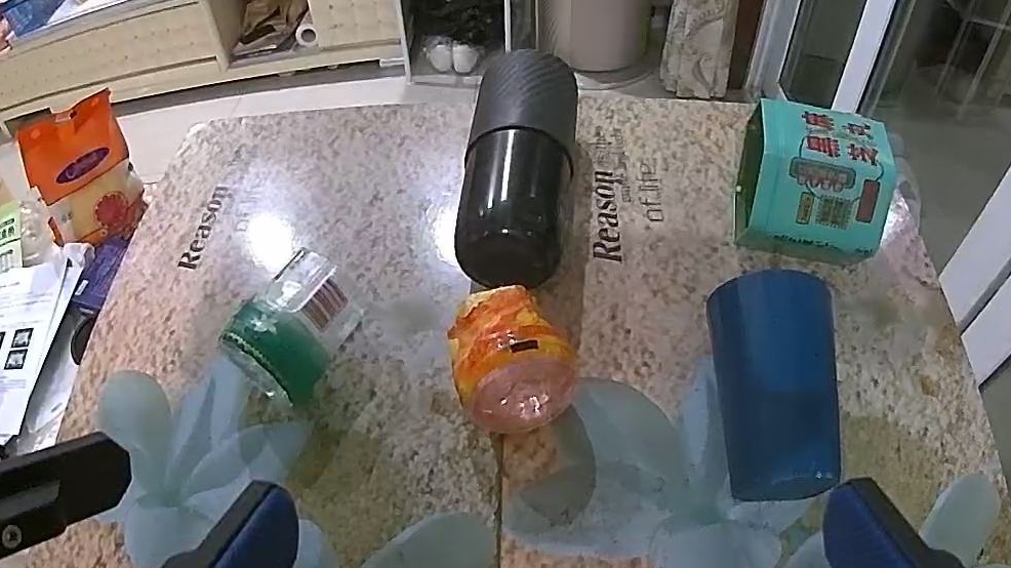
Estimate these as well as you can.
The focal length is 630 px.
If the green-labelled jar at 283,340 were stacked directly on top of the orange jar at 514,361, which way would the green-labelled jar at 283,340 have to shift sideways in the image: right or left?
right
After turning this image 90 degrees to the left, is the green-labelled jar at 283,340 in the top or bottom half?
bottom
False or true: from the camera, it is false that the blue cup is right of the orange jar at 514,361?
false
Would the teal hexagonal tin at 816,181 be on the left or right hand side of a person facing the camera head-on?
left
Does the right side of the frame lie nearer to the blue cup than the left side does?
yes
